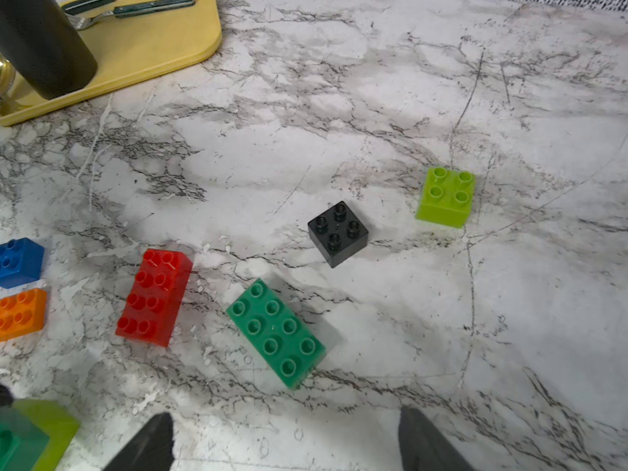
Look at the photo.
Q: Keeping the dark green brick located at [268, 323] visible while masking the orange brick located at [12, 317], from which side of the image should a card slide in: left or right?
a. left b. right
A: a
Q: If a laser pointer held at the lime brick located at [448, 191] put its dot on the dark green brick located at [268, 323], in which direction across the image was it shining, right or left?
a. left b. right
A: a
Q: In which direction, rightward or leftward from the camera, would a sideways sweep of the lime brick located at [448, 191] bring it into contact with the orange brick located at [12, 317]?
a. rightward b. leftward
A: b
